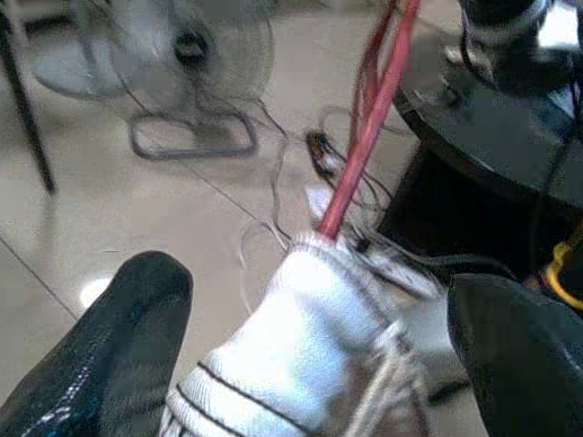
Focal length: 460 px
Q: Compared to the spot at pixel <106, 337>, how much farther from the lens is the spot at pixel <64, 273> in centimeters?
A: 99.0
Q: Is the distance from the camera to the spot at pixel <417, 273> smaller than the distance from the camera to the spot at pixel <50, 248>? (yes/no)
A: No.
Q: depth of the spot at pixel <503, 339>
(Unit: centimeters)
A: 8.4
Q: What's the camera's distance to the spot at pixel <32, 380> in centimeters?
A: 6.6
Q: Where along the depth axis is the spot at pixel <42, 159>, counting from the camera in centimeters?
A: 110.7
